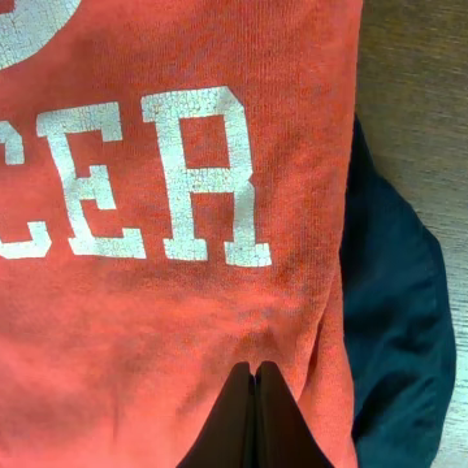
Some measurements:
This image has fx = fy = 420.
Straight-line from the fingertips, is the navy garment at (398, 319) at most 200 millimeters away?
Yes
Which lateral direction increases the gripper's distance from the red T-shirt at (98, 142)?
right
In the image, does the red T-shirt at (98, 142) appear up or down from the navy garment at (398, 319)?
up
